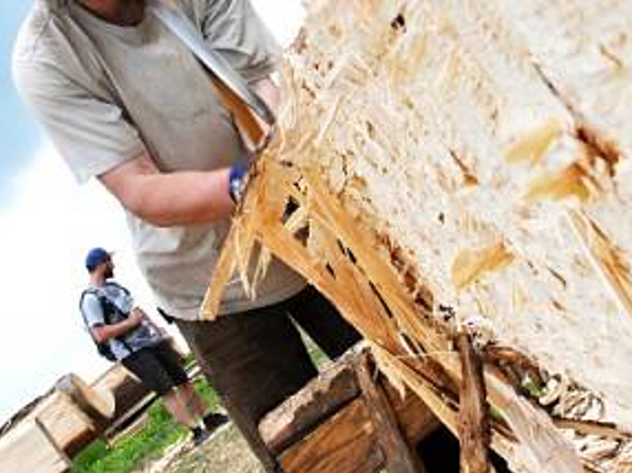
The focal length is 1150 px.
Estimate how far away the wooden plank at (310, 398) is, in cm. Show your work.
Edge pixels: (259, 426), (356, 350)
Physical size ≈ 22.6 cm
Apparent size = √((356 − 259)² + (426 − 350)²) = 123 px
Depth = focal length × physical size / apparent size = 1150 × 22.6 / 123 = 211.3 cm
